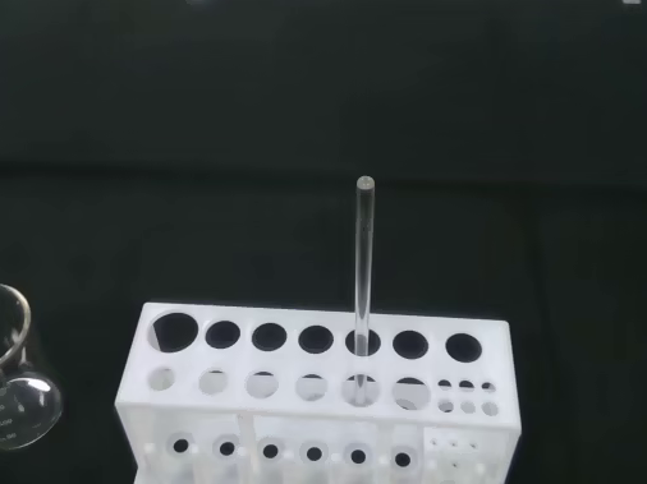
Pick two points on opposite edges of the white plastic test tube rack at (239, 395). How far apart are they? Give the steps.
Actual size ≈ 22.5 cm
Edge pixels: (118, 393), (515, 393)
Size in pixels = 515 − 118 = 397 px
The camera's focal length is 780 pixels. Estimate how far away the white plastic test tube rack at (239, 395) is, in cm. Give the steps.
Depth = focal length × actual size / size in pixels = 780 × 22.5 / 397 = 44.2 cm
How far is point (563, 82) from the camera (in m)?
0.789
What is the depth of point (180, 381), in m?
0.453
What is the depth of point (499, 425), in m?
0.429
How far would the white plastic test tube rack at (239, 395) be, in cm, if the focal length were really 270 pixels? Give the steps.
Depth = focal length × actual size / size in pixels = 270 × 22.5 / 397 = 15.3 cm
